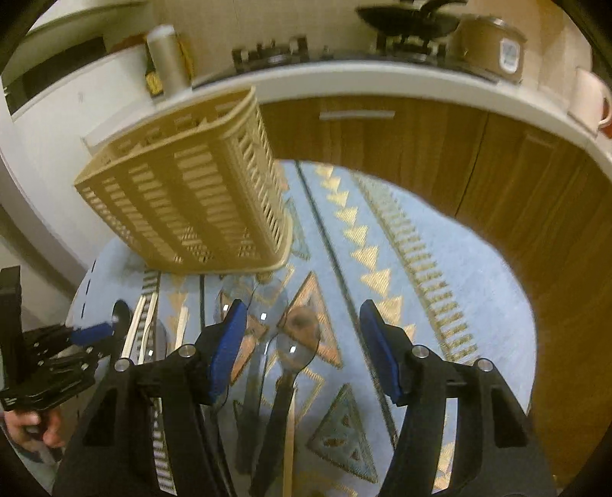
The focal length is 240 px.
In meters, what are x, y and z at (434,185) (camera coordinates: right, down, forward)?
(0.319, -0.158, 0.502)

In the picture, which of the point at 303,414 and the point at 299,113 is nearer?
the point at 303,414

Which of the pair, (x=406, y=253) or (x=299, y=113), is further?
(x=299, y=113)

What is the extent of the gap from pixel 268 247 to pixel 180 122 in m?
0.14

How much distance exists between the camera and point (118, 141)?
0.17 m

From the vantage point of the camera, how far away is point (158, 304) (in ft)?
0.70

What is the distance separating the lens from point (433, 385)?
5.9 centimetres

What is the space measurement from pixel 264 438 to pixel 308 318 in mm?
107

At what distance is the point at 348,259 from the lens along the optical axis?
21.3 centimetres

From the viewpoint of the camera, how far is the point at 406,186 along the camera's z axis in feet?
1.69

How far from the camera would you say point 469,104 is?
31.0cm

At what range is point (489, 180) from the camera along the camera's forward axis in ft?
1.51

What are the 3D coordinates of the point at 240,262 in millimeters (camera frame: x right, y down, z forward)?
(-60, 12, 211)

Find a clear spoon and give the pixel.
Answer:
[297, 350]

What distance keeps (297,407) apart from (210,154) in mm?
179

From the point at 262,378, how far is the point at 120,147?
0.26 m

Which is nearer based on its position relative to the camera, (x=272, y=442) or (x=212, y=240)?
(x=272, y=442)

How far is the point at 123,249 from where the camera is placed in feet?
0.91
